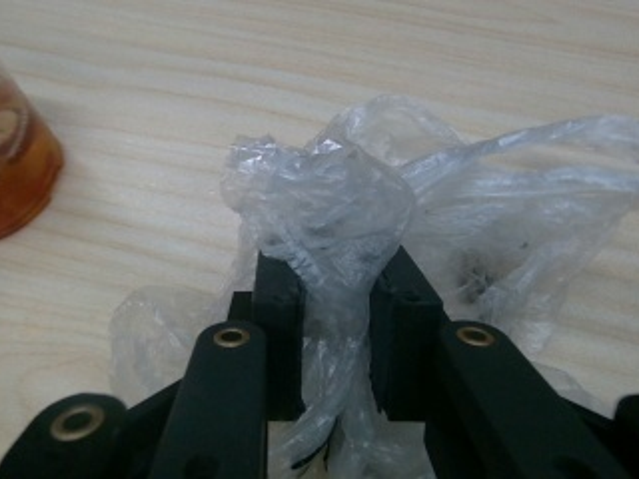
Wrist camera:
please estimate depth for pixel <480, 194>
Round it.

4 inches.

please estimate depth for pixel <270, 306>
Round it.

3 inches.

please estimate depth for pixel <268, 312>
Round it.

3 inches.

please estimate depth for pixel <316, 76>
Round it.

6 inches.

